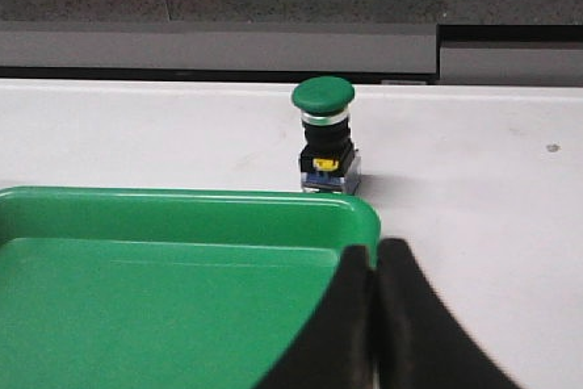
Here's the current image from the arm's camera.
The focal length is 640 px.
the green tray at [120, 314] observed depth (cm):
34
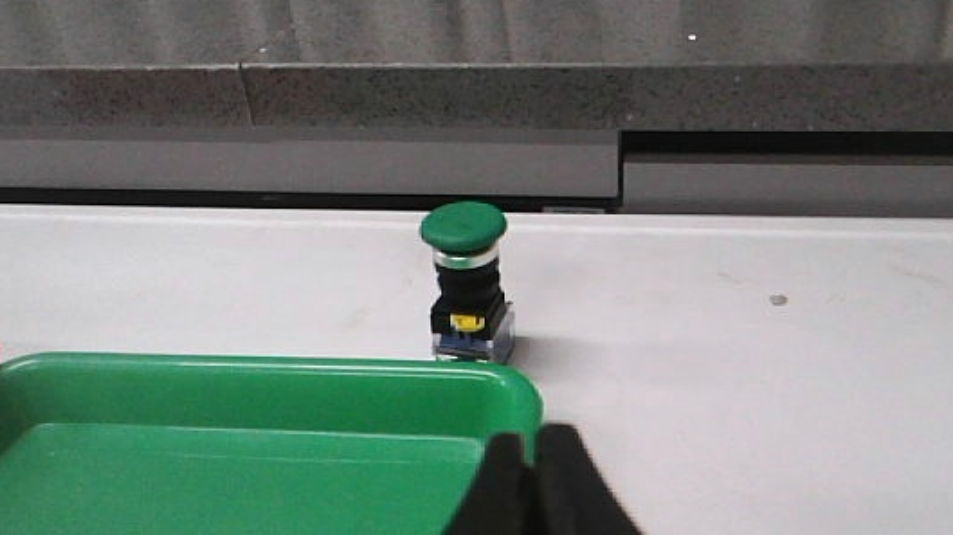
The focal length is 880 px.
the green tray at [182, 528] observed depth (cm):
34
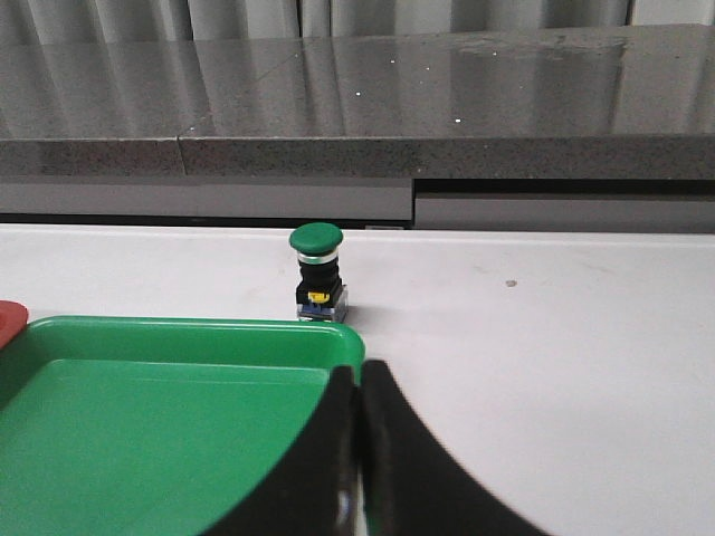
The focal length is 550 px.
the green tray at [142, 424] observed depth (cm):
34
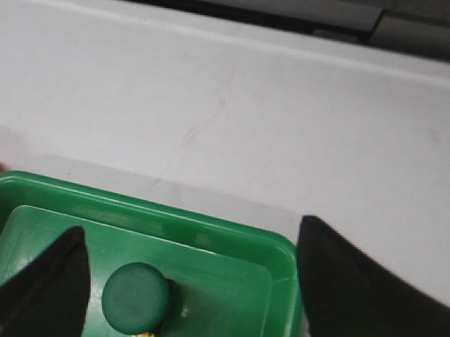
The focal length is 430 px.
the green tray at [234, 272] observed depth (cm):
32
